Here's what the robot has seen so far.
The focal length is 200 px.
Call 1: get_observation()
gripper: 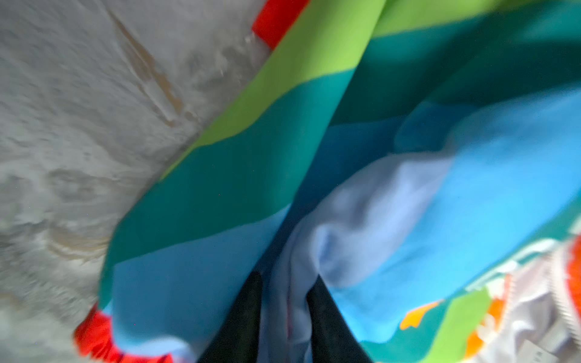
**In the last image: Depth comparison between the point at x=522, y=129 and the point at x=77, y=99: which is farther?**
the point at x=77, y=99

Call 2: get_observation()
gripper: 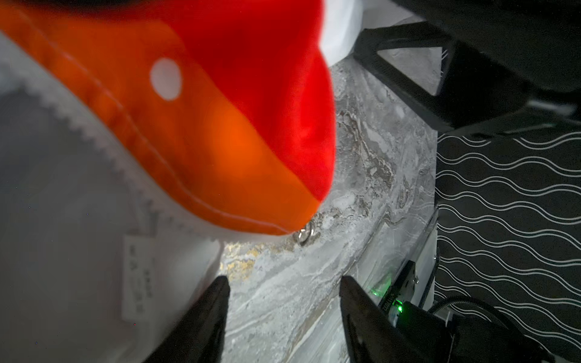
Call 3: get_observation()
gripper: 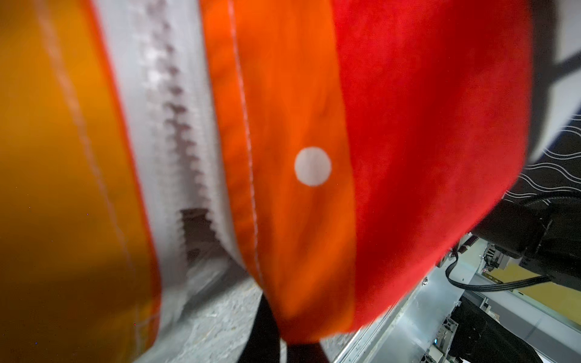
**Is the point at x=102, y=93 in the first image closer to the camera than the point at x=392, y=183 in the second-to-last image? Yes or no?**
yes

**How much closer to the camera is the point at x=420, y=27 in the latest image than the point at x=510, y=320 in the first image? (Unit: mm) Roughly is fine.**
138 mm

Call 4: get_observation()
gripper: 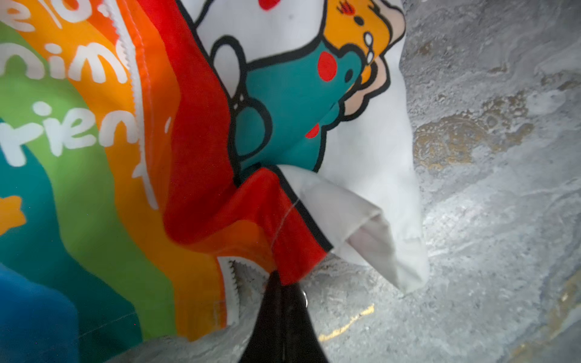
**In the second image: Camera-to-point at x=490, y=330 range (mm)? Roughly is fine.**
approximately 240 mm

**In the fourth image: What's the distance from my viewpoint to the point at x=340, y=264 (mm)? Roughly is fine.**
approximately 124 mm

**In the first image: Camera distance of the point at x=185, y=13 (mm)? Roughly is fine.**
approximately 99 mm

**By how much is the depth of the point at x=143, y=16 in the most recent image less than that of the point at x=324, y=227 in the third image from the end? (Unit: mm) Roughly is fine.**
56 mm

